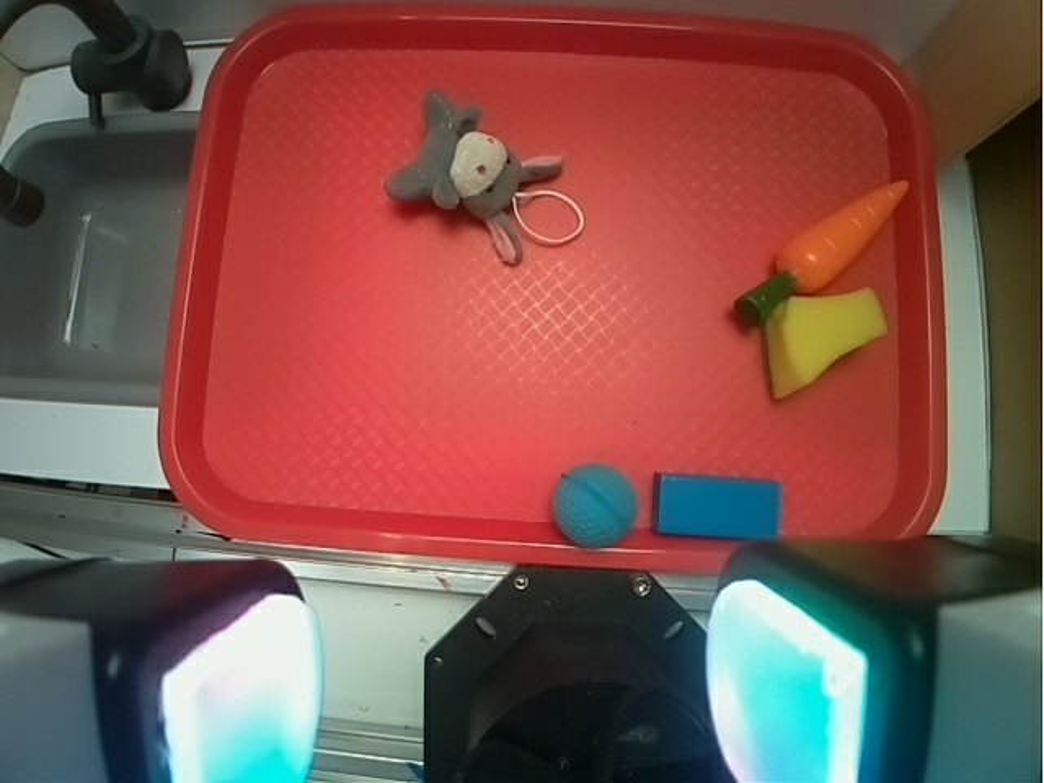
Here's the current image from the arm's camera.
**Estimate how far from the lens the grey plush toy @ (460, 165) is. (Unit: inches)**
10.2 inches.

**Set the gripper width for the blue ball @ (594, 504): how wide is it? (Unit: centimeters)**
3.8 centimeters.

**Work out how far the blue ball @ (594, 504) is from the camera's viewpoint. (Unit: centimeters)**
23.8 centimeters.

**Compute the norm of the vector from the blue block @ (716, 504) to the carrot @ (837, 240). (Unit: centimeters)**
14.7 centimeters.

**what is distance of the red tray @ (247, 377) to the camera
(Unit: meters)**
0.286 meters.

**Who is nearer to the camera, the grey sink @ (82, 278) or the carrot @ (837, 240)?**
The carrot.

